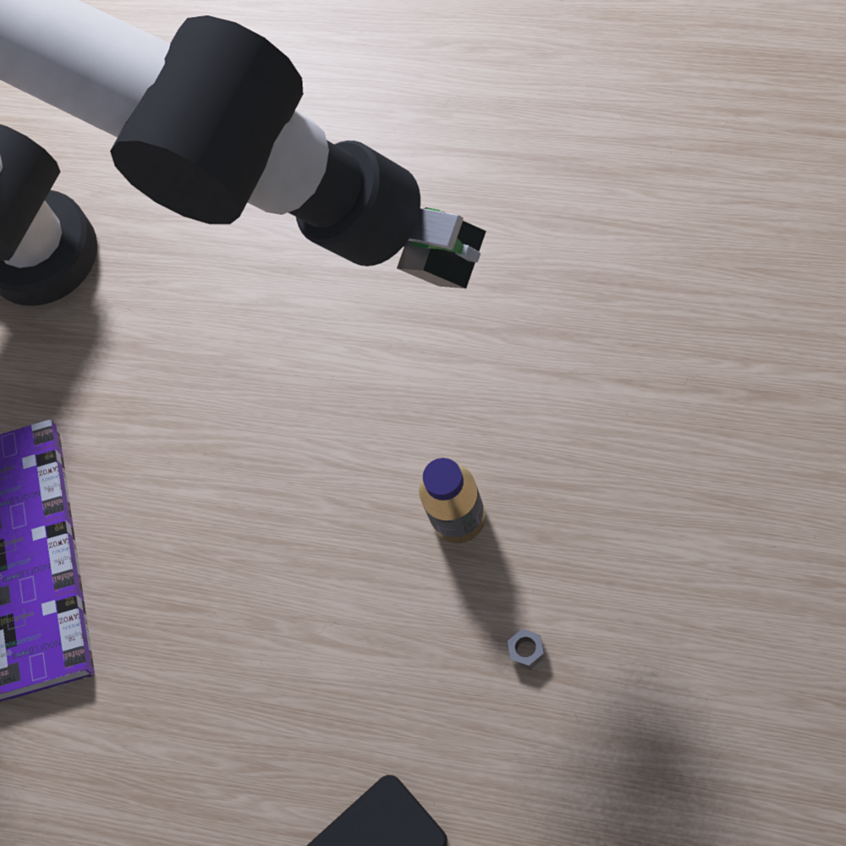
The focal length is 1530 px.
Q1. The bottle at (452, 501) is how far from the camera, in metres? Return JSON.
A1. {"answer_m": 1.17}

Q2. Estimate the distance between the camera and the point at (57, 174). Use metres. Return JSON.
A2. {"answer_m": 1.32}

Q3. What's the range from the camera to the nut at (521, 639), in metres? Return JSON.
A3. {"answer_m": 1.18}

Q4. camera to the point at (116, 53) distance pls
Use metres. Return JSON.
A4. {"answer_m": 0.87}

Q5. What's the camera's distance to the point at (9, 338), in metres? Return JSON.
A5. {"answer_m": 1.38}

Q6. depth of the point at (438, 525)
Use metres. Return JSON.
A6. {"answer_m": 1.20}

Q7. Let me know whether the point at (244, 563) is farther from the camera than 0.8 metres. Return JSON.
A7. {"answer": true}

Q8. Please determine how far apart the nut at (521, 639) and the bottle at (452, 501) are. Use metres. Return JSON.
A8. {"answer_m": 0.12}

